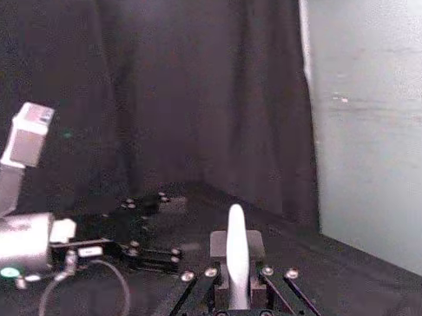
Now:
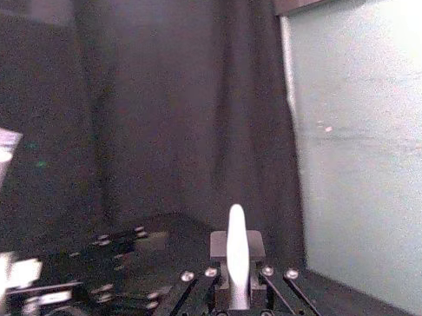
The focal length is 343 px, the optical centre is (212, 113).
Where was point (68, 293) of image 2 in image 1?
[101, 248]
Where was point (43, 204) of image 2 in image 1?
[71, 172]
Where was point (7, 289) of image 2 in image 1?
[50, 243]
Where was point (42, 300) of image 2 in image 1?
[79, 253]
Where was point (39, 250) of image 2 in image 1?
[69, 214]
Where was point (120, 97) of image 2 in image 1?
[140, 70]
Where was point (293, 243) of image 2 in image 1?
[307, 210]
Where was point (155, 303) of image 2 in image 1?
[179, 258]
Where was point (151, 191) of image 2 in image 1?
[171, 160]
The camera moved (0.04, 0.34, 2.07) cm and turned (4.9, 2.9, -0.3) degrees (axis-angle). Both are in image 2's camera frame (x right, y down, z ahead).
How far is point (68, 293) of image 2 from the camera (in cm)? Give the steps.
Same point in image 1: (101, 248)
Lens distortion: small
Corrected for the turn = (101, 248) rotated by (-4.9, -2.9, 0.3) degrees = (76, 285)
Shift in x = 76 − 68 = 8 px, too small to triangulate
Estimated depth ≈ 30.7 cm
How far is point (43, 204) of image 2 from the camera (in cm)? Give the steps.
Same point in image 1: (71, 172)
Lens distortion: small
Corrected for the turn = (71, 172) rotated by (-4.9, -2.9, 0.3) degrees = (47, 204)
Shift in x = 47 − 43 = 4 px, too small to triangulate
Estimated depth ≈ 70.8 cm
